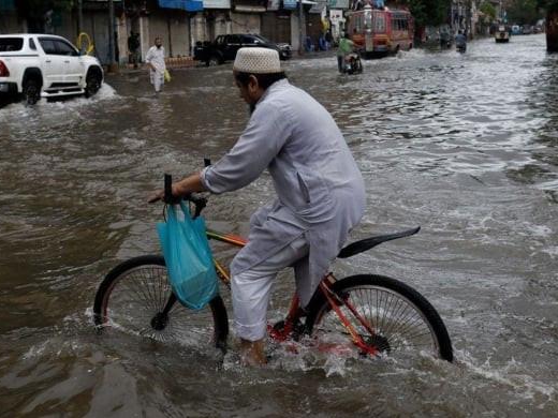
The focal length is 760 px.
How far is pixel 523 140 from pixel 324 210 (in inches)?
375

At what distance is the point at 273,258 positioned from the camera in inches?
142

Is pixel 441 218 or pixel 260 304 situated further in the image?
pixel 441 218

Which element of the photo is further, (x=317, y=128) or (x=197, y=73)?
(x=197, y=73)

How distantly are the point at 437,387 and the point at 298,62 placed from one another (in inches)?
1487

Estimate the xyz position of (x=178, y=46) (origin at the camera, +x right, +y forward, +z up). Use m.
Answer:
(-5.75, 43.65, 9.32)

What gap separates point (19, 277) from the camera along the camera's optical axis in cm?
598

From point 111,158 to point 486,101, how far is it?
1040 centimetres

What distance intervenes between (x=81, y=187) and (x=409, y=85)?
16446 millimetres

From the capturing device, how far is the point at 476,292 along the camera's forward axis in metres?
5.55

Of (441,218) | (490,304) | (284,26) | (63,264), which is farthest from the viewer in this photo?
(284,26)

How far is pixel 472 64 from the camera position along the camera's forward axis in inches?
1376

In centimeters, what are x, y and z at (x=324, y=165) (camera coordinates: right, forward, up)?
(21, 346, 20)

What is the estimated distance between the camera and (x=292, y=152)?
3.45 metres

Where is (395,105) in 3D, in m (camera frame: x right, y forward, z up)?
(2.75, 18.07, 2.45)

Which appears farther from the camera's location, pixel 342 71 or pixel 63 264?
pixel 342 71

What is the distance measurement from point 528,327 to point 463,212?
9.97 ft

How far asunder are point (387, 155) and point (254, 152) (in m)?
7.93

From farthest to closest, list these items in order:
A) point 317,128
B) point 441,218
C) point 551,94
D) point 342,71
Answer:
point 342,71, point 551,94, point 441,218, point 317,128

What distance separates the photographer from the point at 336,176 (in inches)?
136

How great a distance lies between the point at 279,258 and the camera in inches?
142

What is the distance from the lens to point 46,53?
18.6 m

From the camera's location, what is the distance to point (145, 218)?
308 inches
